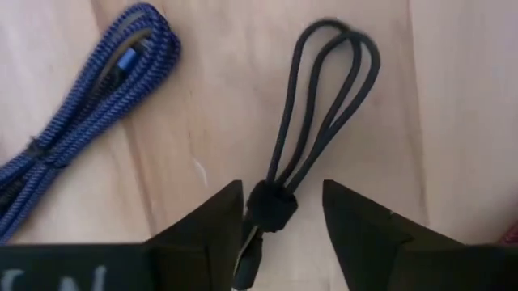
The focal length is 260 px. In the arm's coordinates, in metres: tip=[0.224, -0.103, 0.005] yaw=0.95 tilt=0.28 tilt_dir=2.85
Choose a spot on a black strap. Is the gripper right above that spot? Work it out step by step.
Black strap: pixel (272, 201)
Where the gripper would land: (285, 187)
Offset right in the image ≈ -0.006 m
Offset up in the image ≈ -0.005 m
Image right, in the arm's axes = (cos(yaw), sin(yaw)) = (cos(0.95), sin(0.95)) = (0.582, 0.813)
Image up, in the arm's axes = (-sin(yaw), cos(yaw)) = (-0.813, 0.582)
Move = offset right * image right + offset up * image up = -0.006 * (0.582, 0.813) + (-0.005) * (-0.813, 0.582) = (0.001, -0.008) m
New position = tip + move = (0.224, -0.103) + (0.001, -0.008) = (0.225, -0.111) m
Length of the move = sqrt(0.001^2 + (-0.008)^2) = 0.008 m
Lined up (within 0.02 m)? 0.008 < 0.02, so yes
